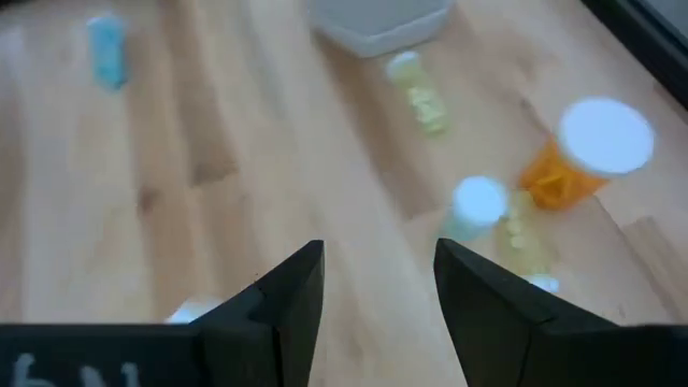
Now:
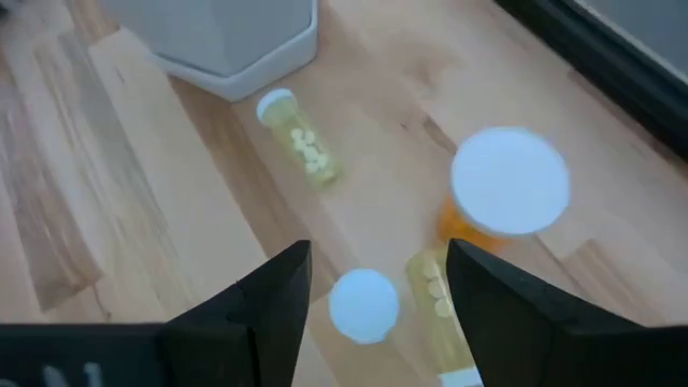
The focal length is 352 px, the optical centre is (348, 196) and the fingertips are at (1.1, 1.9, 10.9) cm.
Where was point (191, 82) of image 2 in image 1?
[331, 37]
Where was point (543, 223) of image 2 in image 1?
[630, 166]
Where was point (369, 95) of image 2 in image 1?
[478, 73]
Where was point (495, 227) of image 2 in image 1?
[590, 165]
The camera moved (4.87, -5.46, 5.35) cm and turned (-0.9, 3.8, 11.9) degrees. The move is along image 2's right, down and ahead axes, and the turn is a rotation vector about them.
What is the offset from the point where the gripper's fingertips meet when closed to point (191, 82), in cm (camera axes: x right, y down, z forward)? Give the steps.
In image 1: (331, 37)
Lens distortion: small
With the camera's turn undone = (331, 37) rotated by (0.9, -3.8, -11.9) degrees = (274, 38)
Disparity in x = 274 − 191 = 83 px
Pixels from centre = 274 − 348 = -74 px
Depth = (focal length × move right − pixels from centre × move ahead) / disparity = (352 × 4.87 − (-74) × 5.35) / 83 = (1714.24 − (-395.9)) / 83 = 2110.14 / 83 = 25.4 cm
Right of the camera = (x − centre x) × depth / focal length = (191 − 348) × 25.4 / 352 = -11.3 cm
Down from the camera = (y − centre y) × depth / focal length = (82 − 196) × 25.4 / 352 = -8.2 cm
From the fingertips = (right, down, depth) − fingertips = (-11.3, -8.2, 25.4) − (1.1, 1.9, 10.9) = (-12.4, -10.1, 14.5) cm
Would the fingertips close on that exact spot? no
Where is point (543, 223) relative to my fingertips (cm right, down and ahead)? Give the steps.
In image 1: (630, 166)
Lens distortion: small
With the camera's turn undone = (630, 166) rotated by (0.9, -3.8, -11.9) degrees = (582, 109)
Disparity in y = 109 − 223 = -114 px
Pixels from centre = 109 − 196 = -87 px
Depth = (focal length × move down − pixels from centre × move ahead) / disparity = (352 × (-5.46) − (-87) × 5.35) / (-114) = (-1921.92 − (-465.45)) / (-114) = -1456.47 / (-114) = 12.8 cm
Right of the camera = (x − centre x) × depth / focal length = (543 − 348) × 12.8 / 352 = 7.1 cm
Down from the camera = (y − centre y) × depth / focal length = (223 − 196) × 12.8 / 352 = 1.0 cm
From the fingertips = (right, down, depth) − fingertips = (7.1, 1.0, 12.8) − (1.1, 1.9, 10.9) = (6.0, -0.9, 1.9) cm
Would the fingertips close on that exact spot? no
